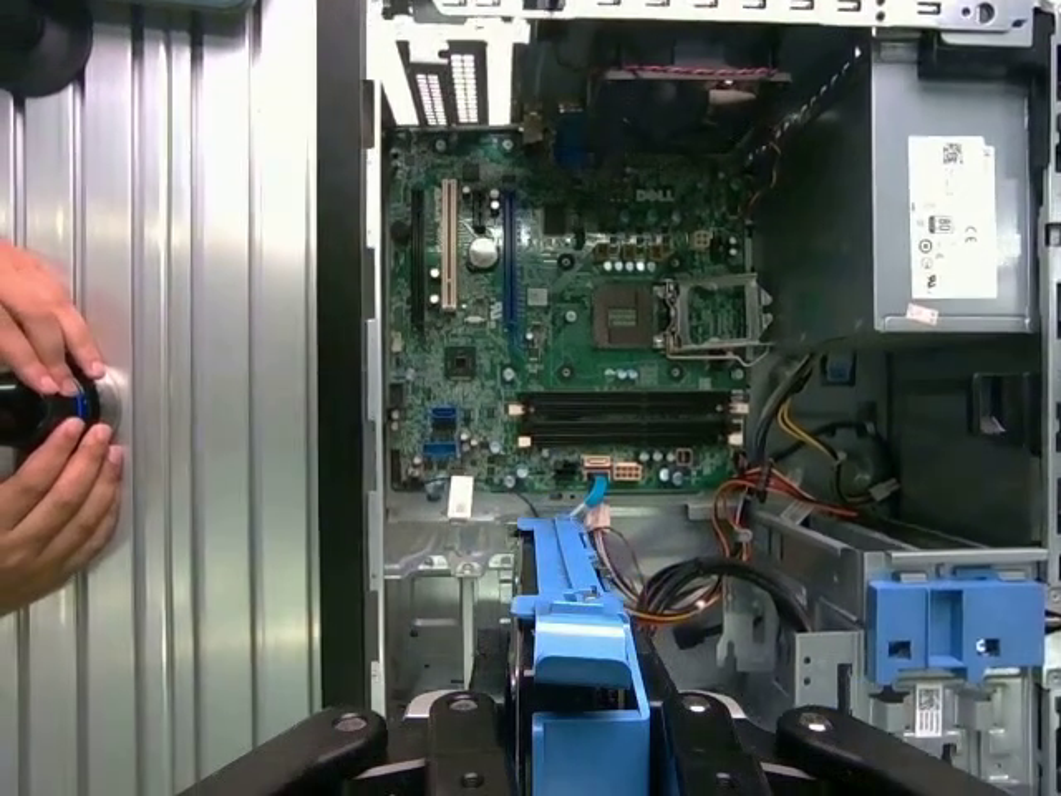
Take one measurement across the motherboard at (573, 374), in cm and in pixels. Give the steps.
Actual size ~ 21.6 cm
Endpoints: (573, 169), (573, 488)
Size in the image = 488 - 169 = 319 px
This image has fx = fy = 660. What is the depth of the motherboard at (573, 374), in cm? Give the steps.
Distance = focal length * actual size / size in the image = 660 * 21.6 / 319 = 44.7 cm
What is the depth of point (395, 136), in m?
0.437
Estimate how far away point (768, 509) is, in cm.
42.4
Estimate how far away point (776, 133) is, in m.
0.413
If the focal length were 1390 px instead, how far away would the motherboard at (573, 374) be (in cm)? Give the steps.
Distance = focal length * actual size / size in the image = 1390 * 21.6 / 319 = 94.1 cm
